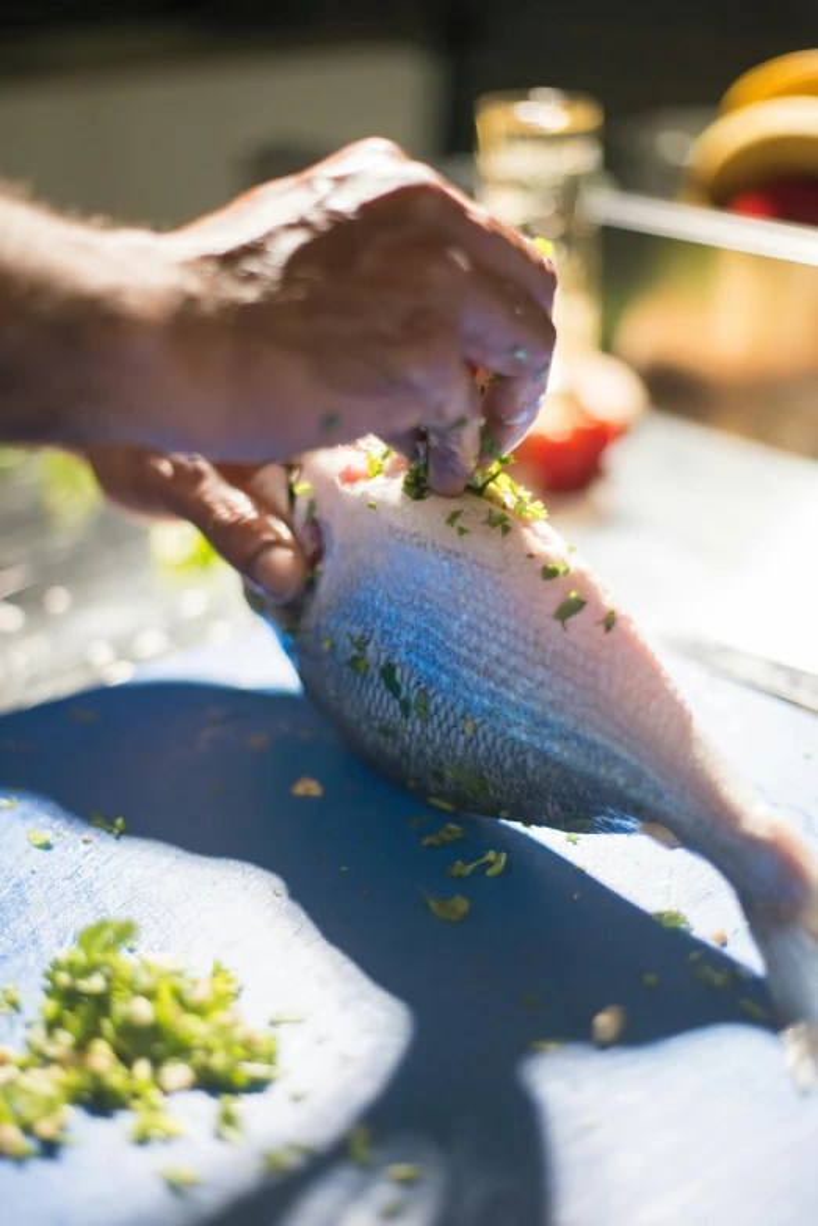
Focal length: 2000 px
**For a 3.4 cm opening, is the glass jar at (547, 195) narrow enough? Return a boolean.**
False

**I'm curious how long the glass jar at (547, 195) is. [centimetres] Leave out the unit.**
14

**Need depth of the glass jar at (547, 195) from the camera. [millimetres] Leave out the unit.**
1001

